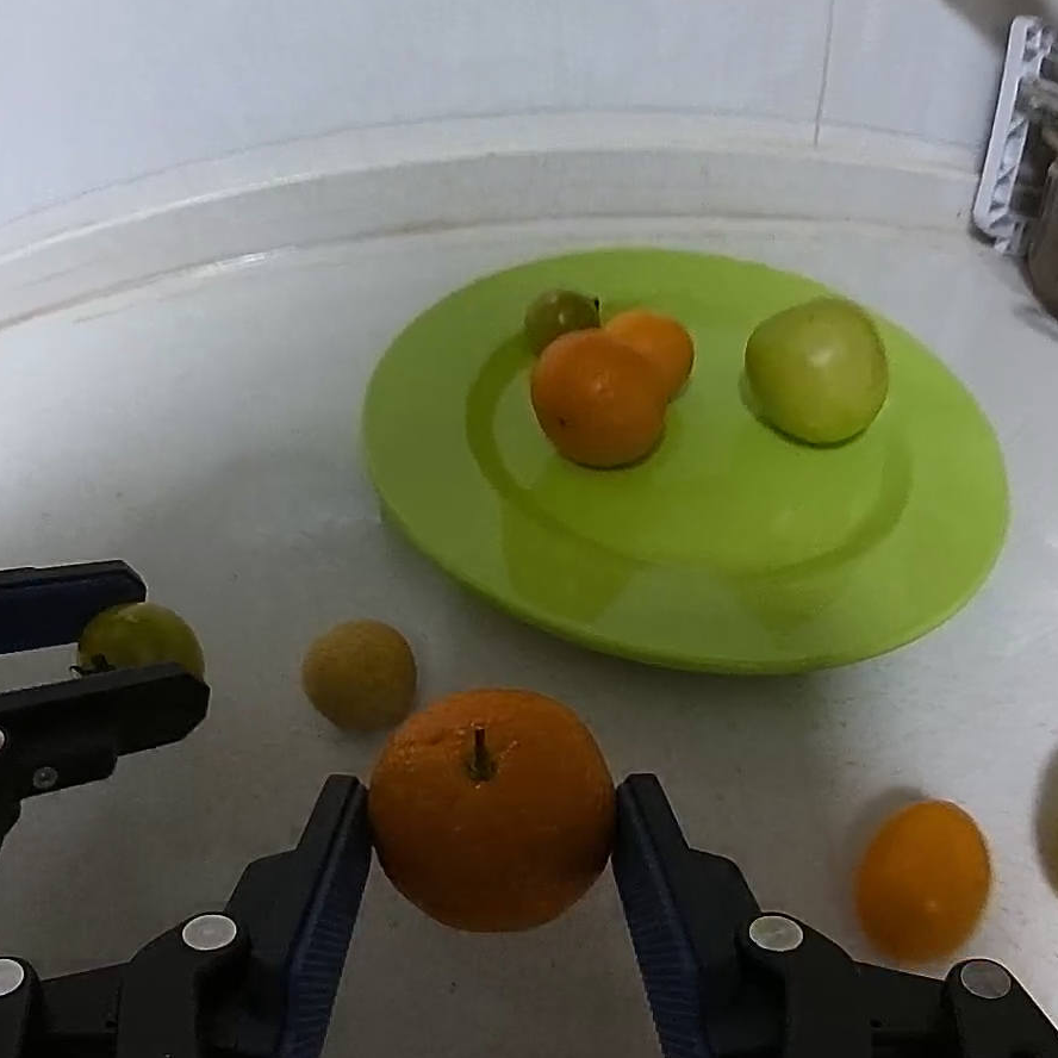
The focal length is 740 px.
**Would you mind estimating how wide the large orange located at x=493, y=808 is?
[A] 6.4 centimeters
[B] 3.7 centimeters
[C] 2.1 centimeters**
[B] 3.7 centimeters

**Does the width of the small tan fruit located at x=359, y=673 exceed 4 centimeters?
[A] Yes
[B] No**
[B] No

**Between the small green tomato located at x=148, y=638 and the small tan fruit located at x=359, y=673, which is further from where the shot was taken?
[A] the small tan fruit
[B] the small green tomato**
[A] the small tan fruit

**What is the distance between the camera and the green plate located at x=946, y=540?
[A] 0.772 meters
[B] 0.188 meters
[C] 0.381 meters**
[B] 0.188 meters

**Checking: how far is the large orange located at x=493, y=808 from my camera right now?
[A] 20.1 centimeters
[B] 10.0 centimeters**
[B] 10.0 centimeters

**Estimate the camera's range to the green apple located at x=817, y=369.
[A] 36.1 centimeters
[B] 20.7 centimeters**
[B] 20.7 centimeters

